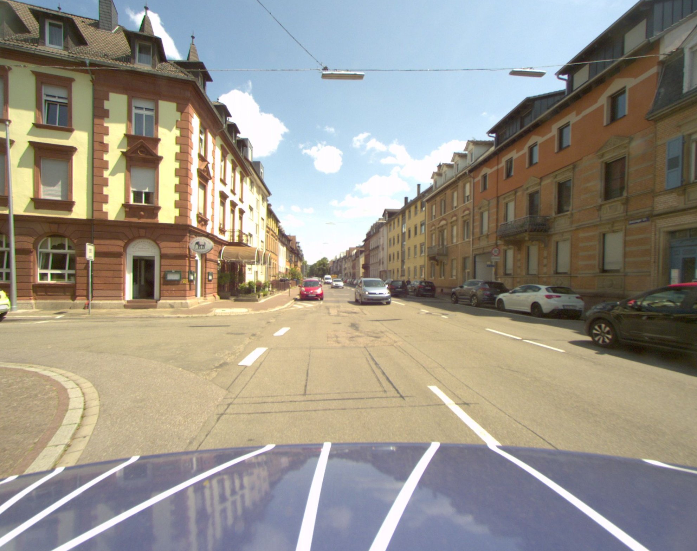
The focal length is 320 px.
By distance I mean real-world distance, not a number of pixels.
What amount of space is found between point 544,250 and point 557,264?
1230 mm

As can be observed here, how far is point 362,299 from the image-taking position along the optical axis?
62.4 feet

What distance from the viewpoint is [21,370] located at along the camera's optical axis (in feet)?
18.6

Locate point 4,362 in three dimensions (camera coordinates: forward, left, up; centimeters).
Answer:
(615, 720, -180)

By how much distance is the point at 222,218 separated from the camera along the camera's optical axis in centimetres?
2224

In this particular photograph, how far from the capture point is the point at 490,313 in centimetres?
1539

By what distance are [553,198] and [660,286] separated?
24.9ft

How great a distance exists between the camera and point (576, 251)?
1722cm

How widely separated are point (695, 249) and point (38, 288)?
2641cm

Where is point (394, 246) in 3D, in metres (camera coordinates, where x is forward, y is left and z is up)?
(54.83, -7.54, 4.81)

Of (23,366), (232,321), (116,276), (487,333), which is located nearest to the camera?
(23,366)

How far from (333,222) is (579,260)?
92.5 feet

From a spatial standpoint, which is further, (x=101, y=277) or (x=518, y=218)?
(x=518, y=218)

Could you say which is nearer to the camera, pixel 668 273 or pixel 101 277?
pixel 668 273

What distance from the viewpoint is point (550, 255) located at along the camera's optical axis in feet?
62.5

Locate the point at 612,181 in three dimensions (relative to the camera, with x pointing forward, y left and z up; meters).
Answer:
(15.49, -11.90, 4.25)

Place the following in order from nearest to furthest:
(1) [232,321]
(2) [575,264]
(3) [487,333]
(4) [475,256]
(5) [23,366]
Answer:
(5) [23,366] < (3) [487,333] < (1) [232,321] < (2) [575,264] < (4) [475,256]

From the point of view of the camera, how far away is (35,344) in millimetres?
7715

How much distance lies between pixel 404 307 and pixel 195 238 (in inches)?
465

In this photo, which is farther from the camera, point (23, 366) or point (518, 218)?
point (518, 218)

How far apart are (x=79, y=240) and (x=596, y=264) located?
24220mm

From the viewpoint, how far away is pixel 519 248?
70.8 ft

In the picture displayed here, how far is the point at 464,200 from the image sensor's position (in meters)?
29.5
